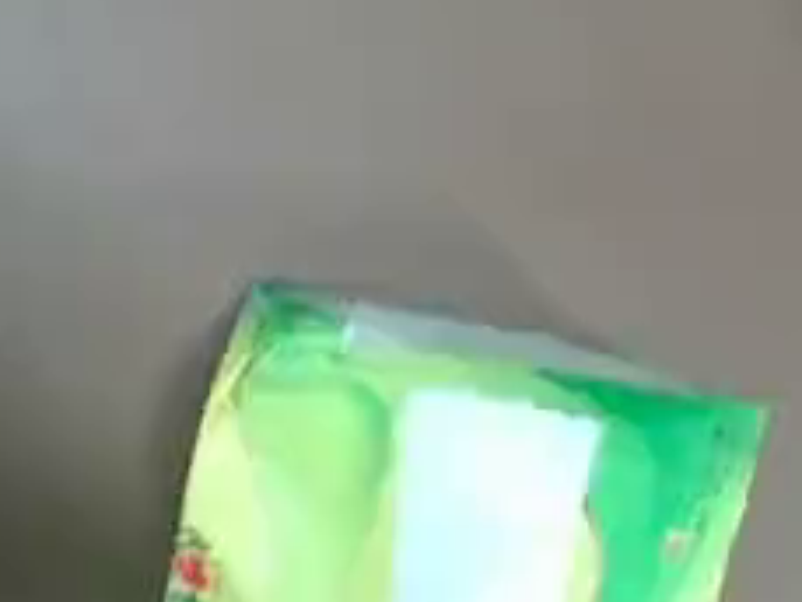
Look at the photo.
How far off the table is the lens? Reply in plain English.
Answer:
The camera is at 28.8 cm.
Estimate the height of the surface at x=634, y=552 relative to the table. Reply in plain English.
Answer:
Its height is 5.8 cm.
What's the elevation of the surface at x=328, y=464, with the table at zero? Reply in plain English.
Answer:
It's 5.0 cm up.
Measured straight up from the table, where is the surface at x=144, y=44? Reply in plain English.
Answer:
It's 0.0 cm up.
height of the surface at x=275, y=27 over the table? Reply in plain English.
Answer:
It's 0.0 cm up.
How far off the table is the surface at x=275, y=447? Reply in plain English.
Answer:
Its height is 4.4 cm.
